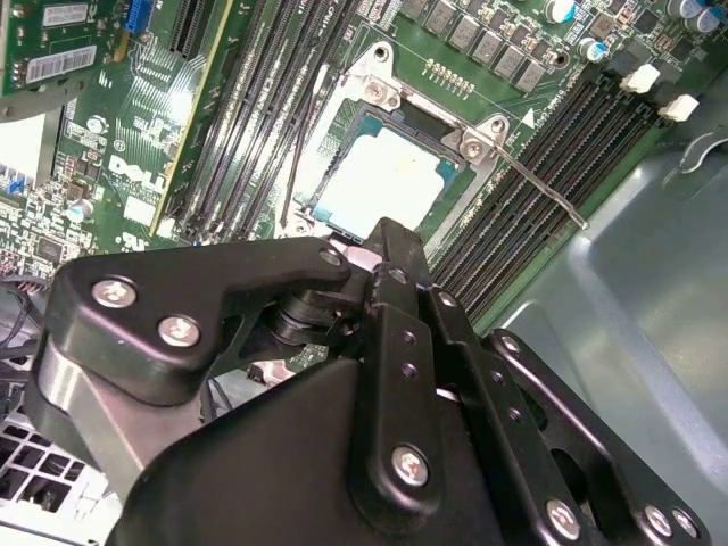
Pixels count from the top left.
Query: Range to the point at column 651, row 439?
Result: Approximately 5.5 inches.
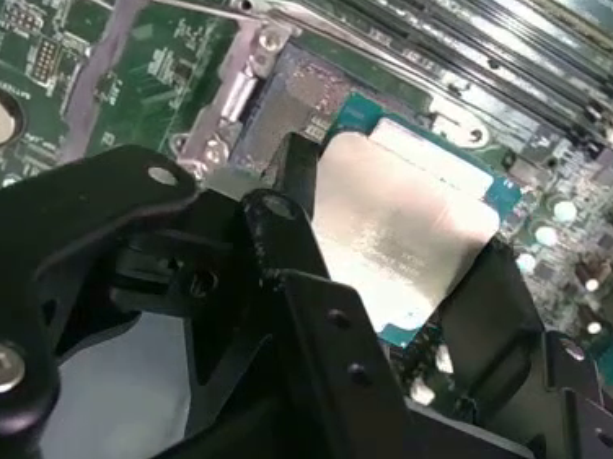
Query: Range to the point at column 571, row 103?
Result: Approximately 9.0 inches.
